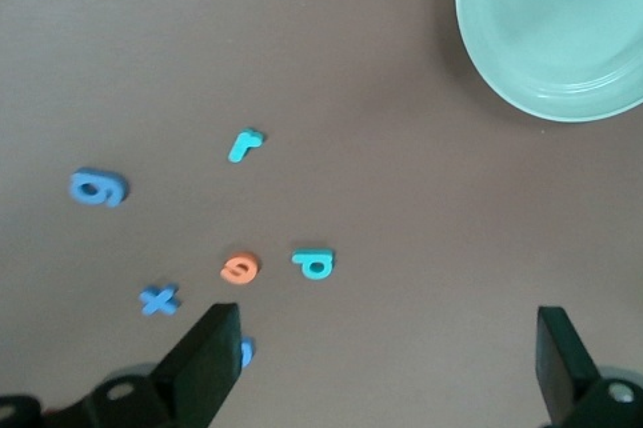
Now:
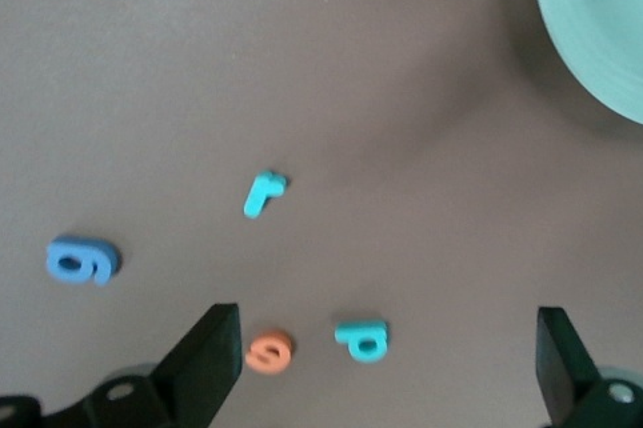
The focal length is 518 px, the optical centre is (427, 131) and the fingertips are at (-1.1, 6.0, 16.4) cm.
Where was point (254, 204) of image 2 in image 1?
[237, 153]
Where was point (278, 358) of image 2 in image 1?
[246, 272]
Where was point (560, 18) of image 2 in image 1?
[473, 31]
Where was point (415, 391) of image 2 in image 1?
[352, 305]
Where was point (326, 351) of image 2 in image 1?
[284, 269]
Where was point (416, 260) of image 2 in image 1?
[359, 204]
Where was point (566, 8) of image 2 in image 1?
[478, 24]
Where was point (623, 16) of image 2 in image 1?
[521, 33]
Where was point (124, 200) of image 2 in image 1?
[135, 143]
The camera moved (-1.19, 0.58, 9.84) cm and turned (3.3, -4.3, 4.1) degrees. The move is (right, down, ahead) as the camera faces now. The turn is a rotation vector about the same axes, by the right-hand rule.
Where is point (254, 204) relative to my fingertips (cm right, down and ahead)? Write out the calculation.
In image 1: (237, 153)
Lens distortion: small
Corrected for the turn = (237, 153) rotated by (-3.3, 4.3, -4.1) degrees = (282, 194)
Shift in x = 282 - 254 = 28 px
Pixels from centre = 282 - 427 = -145 px
Depth = (focal length * move right - pixels from centre * move ahead) / shift = (518 * (-1.19) - (-145) * 9.84) / 28 = (-616.42 - (-1426.8)) / 28 = 810.38 / 28 = 28.9 cm
Right of the camera = (x - centre x) * depth / focal length = (254 - 427) * 28.9 / 518 = -9.7 cm
Down from the camera = (y - centre y) * depth / focal length = (204 - 131) * 28.9 / 518 = 4.1 cm
From the fingertips = (right, down, depth) - fingertips = (-9.7, 4.1, 28.9) - (-1.1, 6.0, 16.4) = (-8.6, -1.9, 12.5) cm
Between the fingers? no
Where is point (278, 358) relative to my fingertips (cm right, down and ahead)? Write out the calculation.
In image 1: (246, 272)
Lens distortion: small
Corrected for the turn = (246, 272) rotated by (-3.3, 4.3, -4.1) degrees = (297, 312)
Shift in y = 312 - 358 = -46 px
Pixels from centre = 312 - 131 = 181 px
Depth = (focal length * move down - pixels from centre * move ahead) / shift = (518 * 0.58 - 181 * 9.84) / (-46) = (300.44 - 1781.04) / (-46) = -1480.6 / (-46) = 32.2 cm
Right of the camera ~ -9.4 cm
Down from the camera ~ 14.2 cm
From the fingertips = (right, down, depth) - fingertips = (-9.4, 14.2, 32.2) - (-1.1, 6.0, 16.4) = (-8.3, 8.2, 15.8) cm
Between the fingers? no
